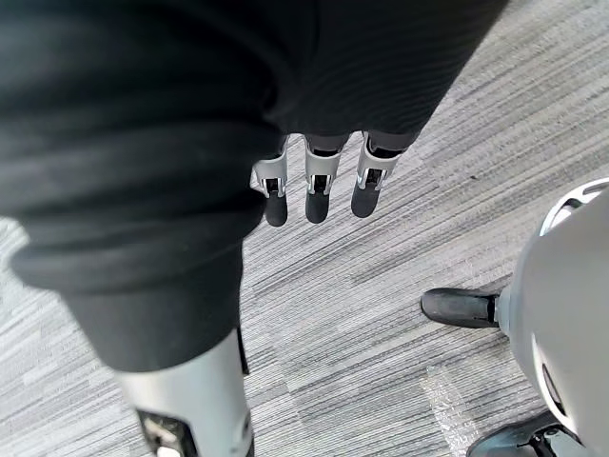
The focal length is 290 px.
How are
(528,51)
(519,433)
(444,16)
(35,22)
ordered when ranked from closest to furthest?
(35,22)
(444,16)
(519,433)
(528,51)

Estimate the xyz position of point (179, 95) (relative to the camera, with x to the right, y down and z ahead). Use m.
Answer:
(-0.017, -0.021, 0.042)

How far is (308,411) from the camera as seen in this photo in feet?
1.86

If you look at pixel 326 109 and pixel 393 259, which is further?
pixel 393 259

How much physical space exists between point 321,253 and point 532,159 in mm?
425

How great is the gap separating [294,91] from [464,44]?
0.138 ft

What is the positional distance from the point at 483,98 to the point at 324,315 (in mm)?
538

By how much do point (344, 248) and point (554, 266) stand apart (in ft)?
1.38

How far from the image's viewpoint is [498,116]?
553mm

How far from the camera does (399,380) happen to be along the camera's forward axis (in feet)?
1.73

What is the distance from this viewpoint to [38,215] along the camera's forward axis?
42mm

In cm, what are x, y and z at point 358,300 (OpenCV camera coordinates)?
(12.1, 11.9, 57.3)

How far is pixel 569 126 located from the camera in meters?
0.51

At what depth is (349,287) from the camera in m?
0.58

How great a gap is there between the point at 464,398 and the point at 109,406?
80.0 centimetres

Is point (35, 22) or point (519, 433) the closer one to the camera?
point (35, 22)

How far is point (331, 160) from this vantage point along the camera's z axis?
0.15 m

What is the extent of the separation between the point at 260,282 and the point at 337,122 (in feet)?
1.93

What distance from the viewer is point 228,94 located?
4.6 cm

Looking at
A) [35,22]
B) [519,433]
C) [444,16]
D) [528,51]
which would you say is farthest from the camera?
[528,51]

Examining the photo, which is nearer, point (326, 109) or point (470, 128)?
point (326, 109)

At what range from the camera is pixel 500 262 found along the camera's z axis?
1.666 ft

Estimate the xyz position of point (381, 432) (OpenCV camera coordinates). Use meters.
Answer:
(0.150, 0.347, 0.520)
